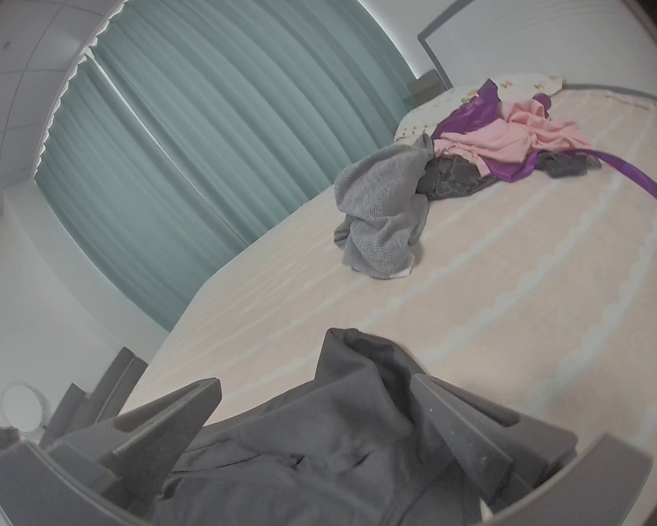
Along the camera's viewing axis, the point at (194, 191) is 1.337 meters out.
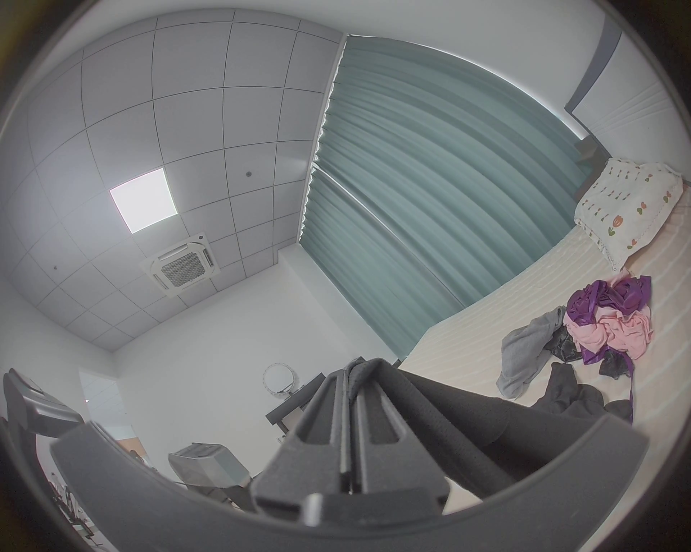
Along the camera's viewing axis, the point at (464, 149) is 1.093 meters out.
